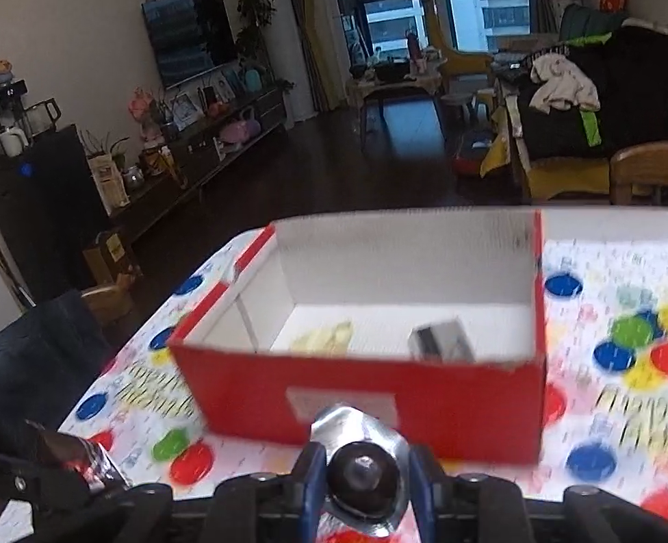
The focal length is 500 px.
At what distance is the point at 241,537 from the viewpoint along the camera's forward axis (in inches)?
2.75

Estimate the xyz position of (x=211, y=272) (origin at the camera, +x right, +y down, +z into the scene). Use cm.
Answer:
(-18.0, -0.1, 73.7)

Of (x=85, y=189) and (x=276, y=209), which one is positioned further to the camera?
(x=276, y=209)

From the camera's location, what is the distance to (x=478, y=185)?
2661 mm

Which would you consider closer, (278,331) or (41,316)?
(278,331)

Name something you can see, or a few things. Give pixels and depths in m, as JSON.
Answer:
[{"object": "red box", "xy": [365, 389], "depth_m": 0.338}]

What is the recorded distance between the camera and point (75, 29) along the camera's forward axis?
8.619ft

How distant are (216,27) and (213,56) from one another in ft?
0.97

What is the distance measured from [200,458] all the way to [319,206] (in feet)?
8.29

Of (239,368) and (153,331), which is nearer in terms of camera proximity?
(239,368)

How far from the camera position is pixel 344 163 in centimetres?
346.1

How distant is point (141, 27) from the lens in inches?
125.86

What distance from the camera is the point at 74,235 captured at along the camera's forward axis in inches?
91.61

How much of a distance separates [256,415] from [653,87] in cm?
196.2

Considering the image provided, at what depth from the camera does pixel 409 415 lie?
1.117 feet

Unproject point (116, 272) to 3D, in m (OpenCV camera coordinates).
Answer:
(-1.103, -0.020, 2.434)

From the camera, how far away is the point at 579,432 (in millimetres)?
349

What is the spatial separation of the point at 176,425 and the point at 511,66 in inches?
111.04
